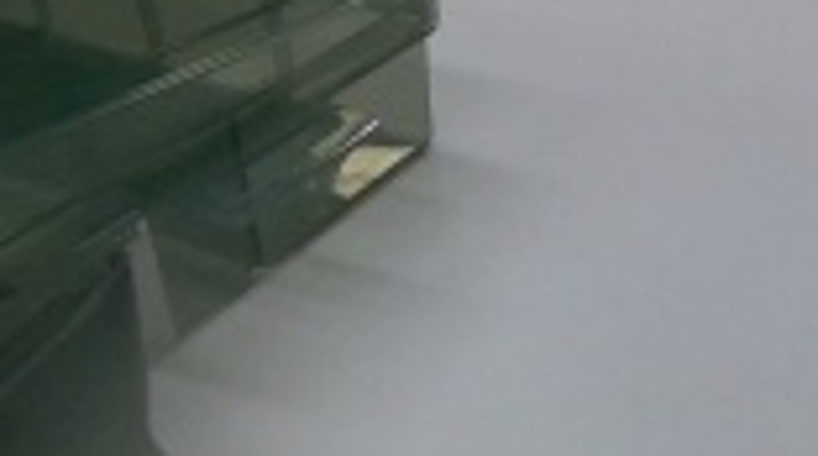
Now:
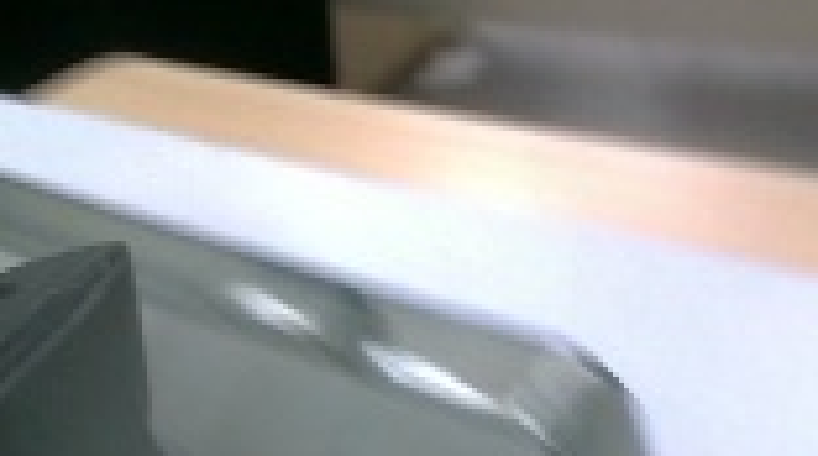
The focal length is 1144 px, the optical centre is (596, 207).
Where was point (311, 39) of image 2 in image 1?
out of view
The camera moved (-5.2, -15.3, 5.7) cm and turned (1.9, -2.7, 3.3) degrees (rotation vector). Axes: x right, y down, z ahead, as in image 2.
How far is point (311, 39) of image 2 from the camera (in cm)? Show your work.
Same point in image 1: out of view, so can't triangulate
Estimated depth ~ 145.5 cm
